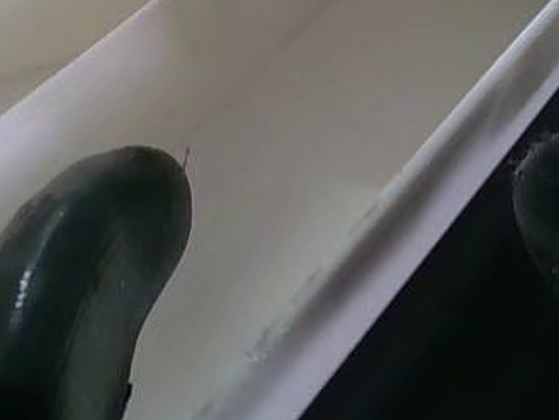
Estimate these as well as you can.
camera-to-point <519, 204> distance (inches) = 3.9
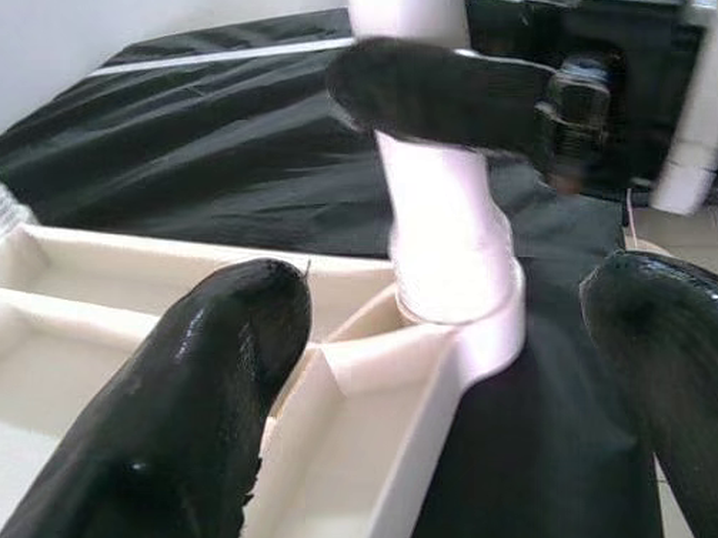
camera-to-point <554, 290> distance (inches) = 11.2
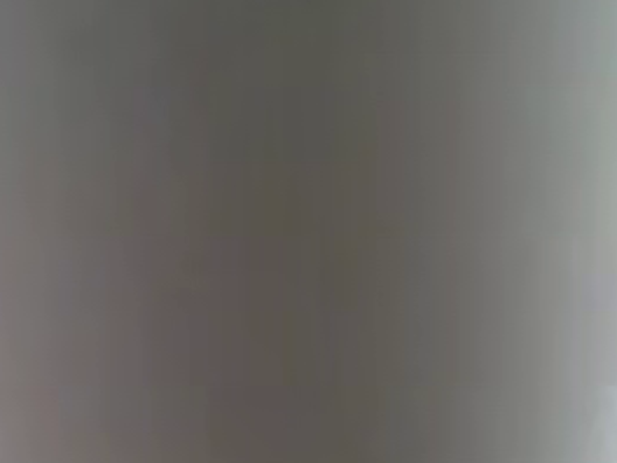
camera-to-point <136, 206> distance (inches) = 2.0
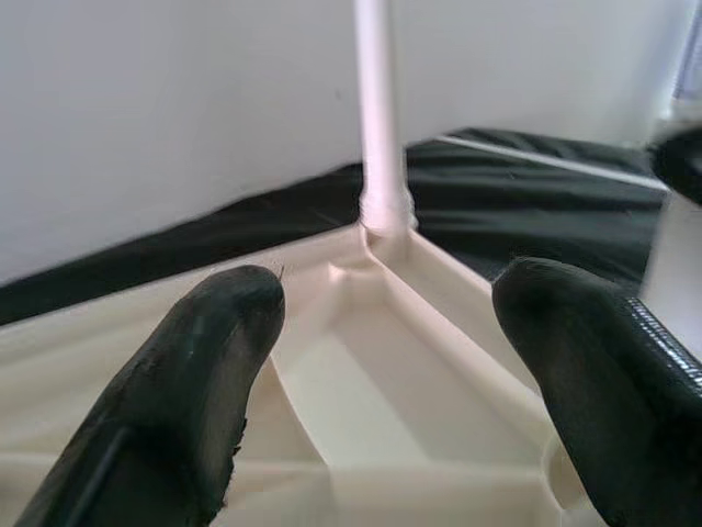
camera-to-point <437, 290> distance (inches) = 14.2
